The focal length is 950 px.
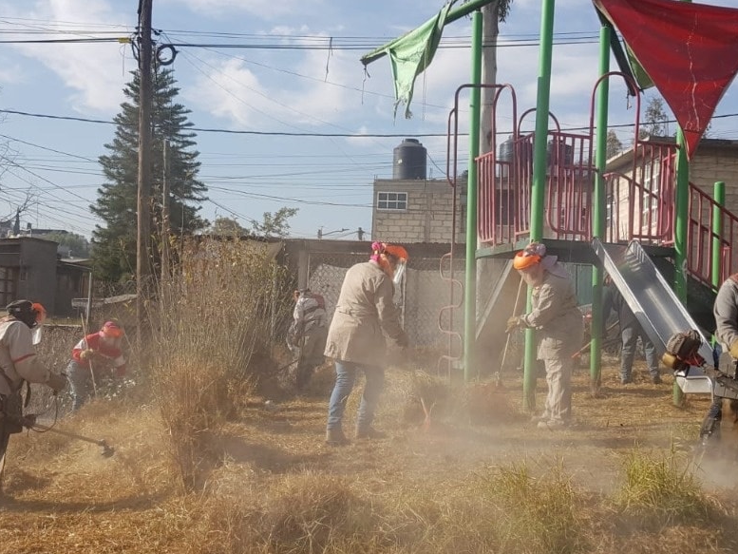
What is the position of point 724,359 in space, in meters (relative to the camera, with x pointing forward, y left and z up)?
(6.34, -2.40, -0.56)

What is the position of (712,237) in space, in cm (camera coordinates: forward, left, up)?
(955, -348, 40)

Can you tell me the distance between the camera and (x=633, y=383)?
1064 centimetres

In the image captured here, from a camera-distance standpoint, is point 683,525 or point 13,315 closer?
point 683,525

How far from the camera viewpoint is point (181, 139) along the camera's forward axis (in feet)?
143

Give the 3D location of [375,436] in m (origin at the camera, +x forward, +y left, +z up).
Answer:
(7.55, -0.05, -1.28)

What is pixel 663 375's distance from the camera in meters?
11.2

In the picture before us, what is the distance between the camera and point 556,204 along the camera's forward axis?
29.9 ft

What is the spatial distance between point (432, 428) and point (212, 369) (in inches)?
83.9

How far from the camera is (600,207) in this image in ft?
29.5

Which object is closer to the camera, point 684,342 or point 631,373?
point 684,342

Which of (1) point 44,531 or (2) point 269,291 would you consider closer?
(1) point 44,531

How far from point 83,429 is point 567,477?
18.5 feet

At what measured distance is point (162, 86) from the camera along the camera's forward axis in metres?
42.6

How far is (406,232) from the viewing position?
36.9 meters

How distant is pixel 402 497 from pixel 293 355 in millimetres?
7310

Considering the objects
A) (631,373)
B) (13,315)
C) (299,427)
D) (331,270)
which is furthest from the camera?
(331,270)

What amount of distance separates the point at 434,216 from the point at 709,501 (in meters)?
34.4

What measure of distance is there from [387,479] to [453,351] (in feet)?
17.2

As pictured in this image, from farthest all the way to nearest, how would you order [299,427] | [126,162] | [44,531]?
[126,162] > [299,427] > [44,531]

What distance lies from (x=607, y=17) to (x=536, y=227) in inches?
76.9

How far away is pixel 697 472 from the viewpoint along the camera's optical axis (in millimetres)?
5669

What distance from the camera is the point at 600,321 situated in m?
9.67
